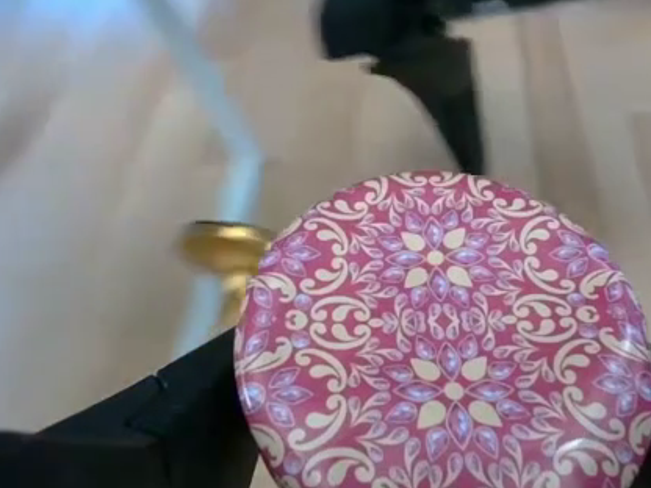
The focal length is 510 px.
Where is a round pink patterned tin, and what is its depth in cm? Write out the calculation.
Pixel: (445, 376)
Edge pixels: (235, 349), (650, 347)
Apparent size = sqrt((650 - 235)**2 + (349 - 347)**2) = 415 px
Real size ~ 6.0 cm
Depth = focal length * real size / apparent size = 510 * 6.0 / 415 = 7.4 cm
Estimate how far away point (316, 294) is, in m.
0.08
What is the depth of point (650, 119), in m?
0.26
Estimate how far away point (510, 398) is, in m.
0.07
